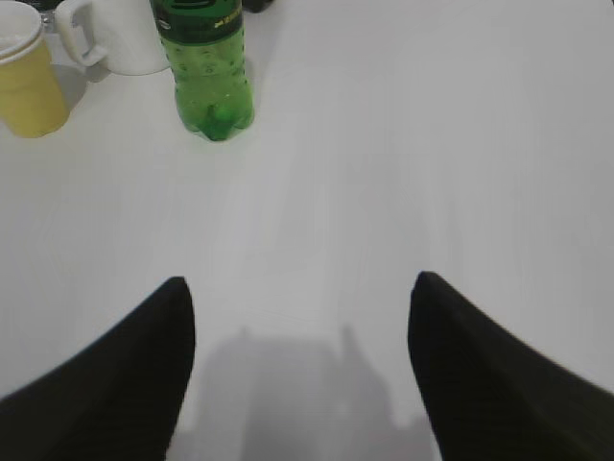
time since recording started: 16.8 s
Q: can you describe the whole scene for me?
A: a mostly empty, smooth white surface fills the view, with a yellow cup, a white mug and a green bottle grouped near the top left. two dark, blurry gripper fingers reach in from the bottom. there's also a bit of something dark at the top edge, but it's mostly cut off.
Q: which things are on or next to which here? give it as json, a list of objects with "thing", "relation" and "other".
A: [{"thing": "green bottle", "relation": "on", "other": "white surface"}, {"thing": "yellow cup", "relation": "on", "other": "white surface"}, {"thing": "white mug", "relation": "next to", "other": "green bottle"}]
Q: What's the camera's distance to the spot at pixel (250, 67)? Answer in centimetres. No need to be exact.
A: Along the camera's viewing axis, the spot at pixel (250, 67) is 40cm out.
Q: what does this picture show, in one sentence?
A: it shows a gripper's view of a white surface with a green bottle, a white mug and a yellow cup near the top left.
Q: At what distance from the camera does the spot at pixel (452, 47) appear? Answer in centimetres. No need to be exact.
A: Looking through the camera, the spot at pixel (452, 47) is about 42cm away.
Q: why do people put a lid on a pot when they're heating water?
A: the lid keeps heat and steam in, so the water boils faster.
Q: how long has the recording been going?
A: it's been going for 16.8 seconds.
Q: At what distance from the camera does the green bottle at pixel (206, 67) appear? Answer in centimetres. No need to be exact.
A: The depth of the green bottle at pixel (206, 67) is 30cm.
